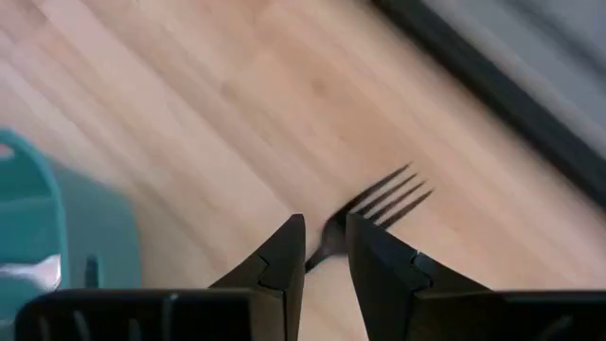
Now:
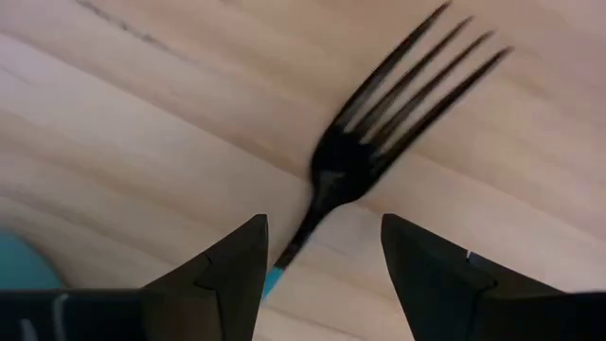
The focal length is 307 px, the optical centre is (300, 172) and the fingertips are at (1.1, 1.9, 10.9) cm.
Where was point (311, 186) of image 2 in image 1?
[321, 238]
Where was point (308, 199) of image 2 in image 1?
[318, 244]
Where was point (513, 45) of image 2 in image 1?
[435, 191]
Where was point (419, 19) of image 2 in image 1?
[394, 168]
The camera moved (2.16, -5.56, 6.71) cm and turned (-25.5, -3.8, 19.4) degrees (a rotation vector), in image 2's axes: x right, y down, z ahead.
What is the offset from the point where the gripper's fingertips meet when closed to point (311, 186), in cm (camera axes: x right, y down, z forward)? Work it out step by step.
In image 1: (321, 238)
Lens distortion: small
Without the rotation = (321, 238) rotated by (25.5, 3.8, -19.4) degrees = (339, 87)
Shift in y = 87 − 186 = -99 px
Pixels from centre = 87 − 172 = -85 px
Depth = (focal length × move down − pixels from centre × move ahead) / shift = (307 × (-5.56) − (-85) × 6.71) / (-99) = (-1706.92 − (-570.35)) / (-99) = -1136.57 / (-99) = 11.5 cm
Right of the camera = (x − centre x) × depth / focal length = (311 − 300) × 11.5 / 307 = 0.4 cm
Down from the camera = (y − centre y) × depth / focal length = (186 − 172) × 11.5 / 307 = 0.5 cm
From the fingertips = (right, down, depth) − fingertips = (0.4, 0.5, 11.5) − (1.1, 1.9, 10.9) = (-0.7, -1.4, 0.6) cm
Between the fingers? maybe
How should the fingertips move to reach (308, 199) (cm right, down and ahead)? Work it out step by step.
In image 1: (318, 244)
Lens distortion: small
Without the rotation = (318, 244) rotated by (25.5, 3.8, -19.4) degrees = (338, 94)
Shift in y = 94 − 199 = -105 px
Pixels from centre = 94 − 172 = -78 px
Depth = (focal length × move down − pixels from centre × move ahead) / shift = (307 × (-5.56) − (-78) × 6.71) / (-105) = (-1706.92 − (-523.38)) / (-105) = -1183.54 / (-105) = 11.3 cm
Right of the camera = (x − centre x) × depth / focal length = (308 − 300) × 11.3 / 307 = 0.3 cm
Down from the camera = (y − centre y) × depth / focal length = (199 − 172) × 11.3 / 307 = 1.0 cm
From the fingertips = (right, down, depth) − fingertips = (0.3, 1.0, 11.3) − (1.1, 1.9, 10.9) = (-0.8, -0.9, 0.4) cm
Between the fingers? maybe
